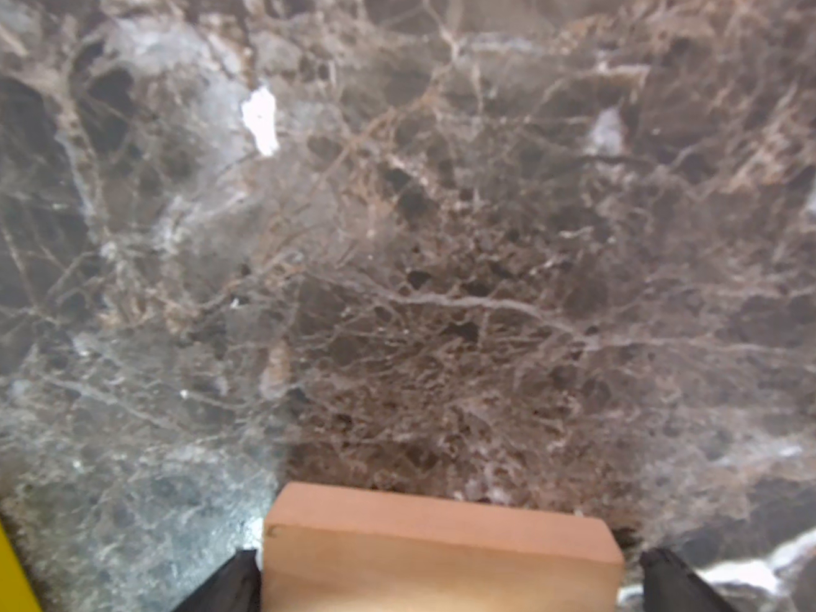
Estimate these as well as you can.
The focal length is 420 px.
Prompt: Need to know: does aligning with the wood block at (378, 564) require a leftward move of the jaws? (Y/N)
Response: Y.

